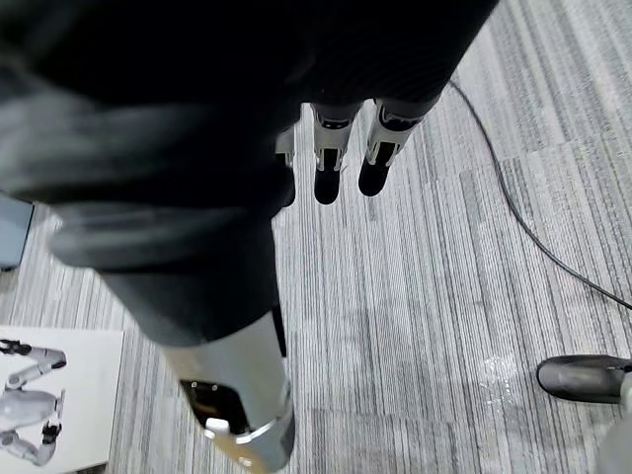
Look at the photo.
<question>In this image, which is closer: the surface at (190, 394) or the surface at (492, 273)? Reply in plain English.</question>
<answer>The surface at (190, 394) is closer to the camera.</answer>
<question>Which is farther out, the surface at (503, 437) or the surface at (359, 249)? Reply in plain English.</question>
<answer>The more distant is the surface at (359, 249).</answer>
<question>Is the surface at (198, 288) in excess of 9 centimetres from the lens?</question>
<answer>No</answer>
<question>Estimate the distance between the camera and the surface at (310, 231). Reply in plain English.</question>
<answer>Roughly 73.5 centimetres.</answer>
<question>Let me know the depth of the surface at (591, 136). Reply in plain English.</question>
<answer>It's roughly 51.8 centimetres from the lens.</answer>
